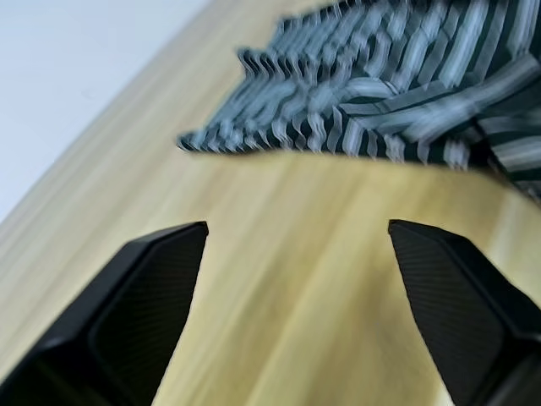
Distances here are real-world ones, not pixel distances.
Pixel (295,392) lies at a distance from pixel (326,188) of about 13.5 centimetres.
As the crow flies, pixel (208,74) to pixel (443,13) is 36.9 centimetres.
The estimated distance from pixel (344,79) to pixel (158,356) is 27.8 centimetres.
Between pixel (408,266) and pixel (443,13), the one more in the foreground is pixel (408,266).
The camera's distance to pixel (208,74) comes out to 46.8 centimetres.
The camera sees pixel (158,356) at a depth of 6.6 centimetres.
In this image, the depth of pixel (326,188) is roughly 20.0 centimetres.
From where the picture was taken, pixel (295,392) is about 13.1 centimetres away.
